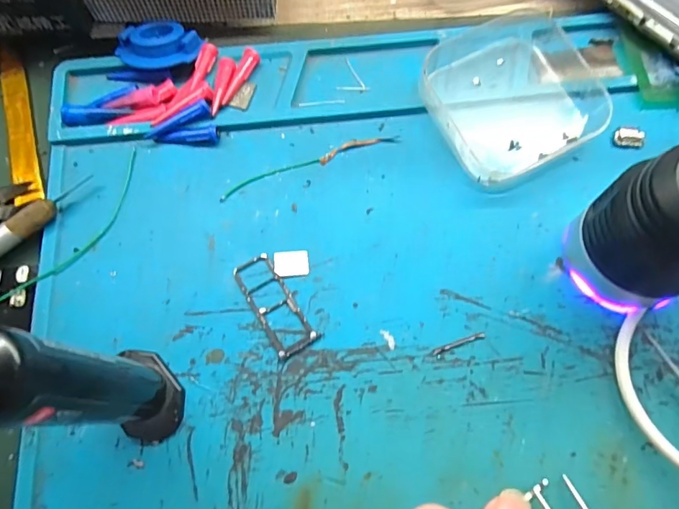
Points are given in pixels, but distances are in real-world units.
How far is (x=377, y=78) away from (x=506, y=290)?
0.11m

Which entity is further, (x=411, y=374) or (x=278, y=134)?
(x=278, y=134)

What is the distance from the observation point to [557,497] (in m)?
0.14

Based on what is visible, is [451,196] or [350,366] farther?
[451,196]

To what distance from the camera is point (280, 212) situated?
176mm

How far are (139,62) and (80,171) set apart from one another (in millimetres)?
52

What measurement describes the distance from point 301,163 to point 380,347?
0.08 metres

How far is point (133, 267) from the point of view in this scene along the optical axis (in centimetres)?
16.7

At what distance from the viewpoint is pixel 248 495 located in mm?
144

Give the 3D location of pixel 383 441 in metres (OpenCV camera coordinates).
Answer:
(0.015, 0.063, 0.150)

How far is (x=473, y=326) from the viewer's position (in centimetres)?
16.3

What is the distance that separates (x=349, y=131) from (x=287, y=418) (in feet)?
0.38

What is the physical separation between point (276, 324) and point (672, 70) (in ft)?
0.66

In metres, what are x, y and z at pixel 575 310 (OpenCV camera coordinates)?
(0.087, 0.021, 0.165)

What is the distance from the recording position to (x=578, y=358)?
16.0 cm

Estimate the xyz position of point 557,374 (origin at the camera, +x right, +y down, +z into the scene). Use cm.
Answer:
(7.7, 4.3, 15.8)

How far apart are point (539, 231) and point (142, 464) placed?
166mm

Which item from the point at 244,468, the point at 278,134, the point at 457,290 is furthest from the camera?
the point at 278,134

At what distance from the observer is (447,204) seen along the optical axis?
7.05 inches

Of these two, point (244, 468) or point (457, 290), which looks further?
point (457, 290)

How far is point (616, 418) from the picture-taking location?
153 mm

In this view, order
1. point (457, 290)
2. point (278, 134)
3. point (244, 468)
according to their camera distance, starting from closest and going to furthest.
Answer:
point (244, 468) < point (457, 290) < point (278, 134)

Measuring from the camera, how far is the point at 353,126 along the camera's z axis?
0.19 meters
